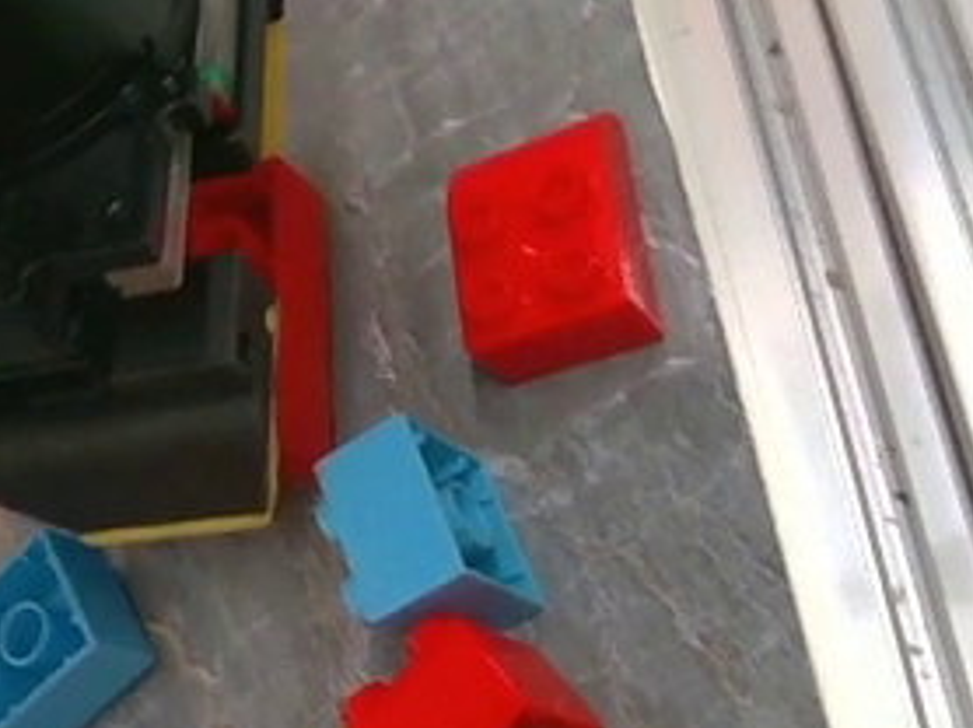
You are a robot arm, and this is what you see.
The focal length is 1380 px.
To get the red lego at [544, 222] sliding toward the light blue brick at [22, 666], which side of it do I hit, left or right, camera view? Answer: right
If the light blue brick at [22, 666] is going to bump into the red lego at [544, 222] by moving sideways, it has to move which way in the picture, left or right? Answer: right
